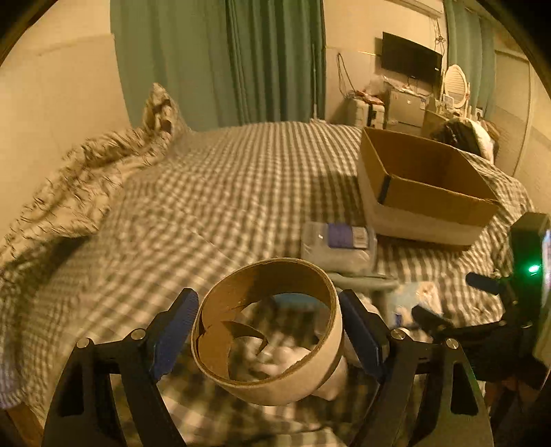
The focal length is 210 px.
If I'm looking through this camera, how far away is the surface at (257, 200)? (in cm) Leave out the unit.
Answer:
36.8
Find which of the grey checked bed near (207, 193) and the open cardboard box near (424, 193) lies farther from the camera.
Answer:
grey checked bed
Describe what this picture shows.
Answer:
Black robotic grippers reach over a bed with checked covers that holds a cardboard box and various other items, with green curtains and a screen in the background.
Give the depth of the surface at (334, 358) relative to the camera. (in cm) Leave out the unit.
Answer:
7.9
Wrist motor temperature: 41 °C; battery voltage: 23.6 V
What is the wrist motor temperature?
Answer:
The wrist motor temperature is 41 °C.
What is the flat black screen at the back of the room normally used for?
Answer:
It is normally used for watching programmes or displaying images.
